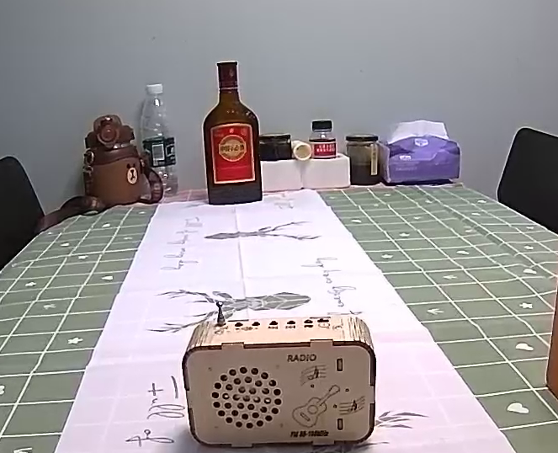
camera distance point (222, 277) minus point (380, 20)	-21 inches
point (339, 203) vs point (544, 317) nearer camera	Point (544, 317)
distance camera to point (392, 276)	27 inches
